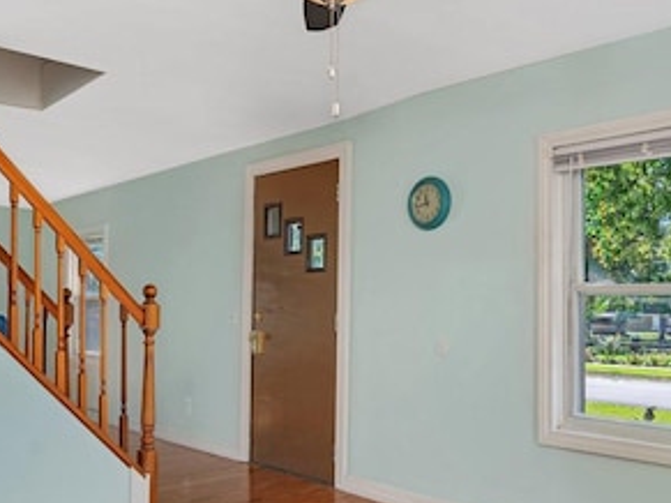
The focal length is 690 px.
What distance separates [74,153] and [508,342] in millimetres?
3506

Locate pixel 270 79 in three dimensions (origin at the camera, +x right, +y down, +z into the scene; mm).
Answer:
(-328, -853, 3547)

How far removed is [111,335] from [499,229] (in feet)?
13.1

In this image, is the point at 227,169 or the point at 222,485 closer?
the point at 222,485

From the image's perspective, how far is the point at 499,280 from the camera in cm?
336

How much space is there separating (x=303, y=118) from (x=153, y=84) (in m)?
0.97

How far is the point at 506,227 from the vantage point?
3.35 metres

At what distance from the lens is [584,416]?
3135 mm

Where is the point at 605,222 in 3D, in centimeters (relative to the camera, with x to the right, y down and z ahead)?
(121, -12, 317)

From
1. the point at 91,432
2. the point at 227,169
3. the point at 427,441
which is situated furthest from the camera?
the point at 227,169

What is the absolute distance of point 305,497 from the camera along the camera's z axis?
12.7 ft

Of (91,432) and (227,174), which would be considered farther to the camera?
(227,174)

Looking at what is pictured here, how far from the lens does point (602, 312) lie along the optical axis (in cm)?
314

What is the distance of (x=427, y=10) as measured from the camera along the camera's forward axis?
2.75 metres

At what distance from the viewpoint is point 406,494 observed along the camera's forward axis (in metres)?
3.64

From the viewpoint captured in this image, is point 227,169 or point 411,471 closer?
point 411,471

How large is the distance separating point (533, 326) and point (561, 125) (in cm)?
91

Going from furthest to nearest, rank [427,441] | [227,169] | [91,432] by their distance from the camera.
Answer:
[227,169] → [427,441] → [91,432]

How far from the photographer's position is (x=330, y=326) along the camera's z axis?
423cm

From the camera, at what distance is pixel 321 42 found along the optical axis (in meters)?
3.08

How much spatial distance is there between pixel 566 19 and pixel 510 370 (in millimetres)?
1537

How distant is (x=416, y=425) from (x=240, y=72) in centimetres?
202

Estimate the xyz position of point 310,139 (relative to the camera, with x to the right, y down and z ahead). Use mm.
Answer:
(-165, -700, 4471)
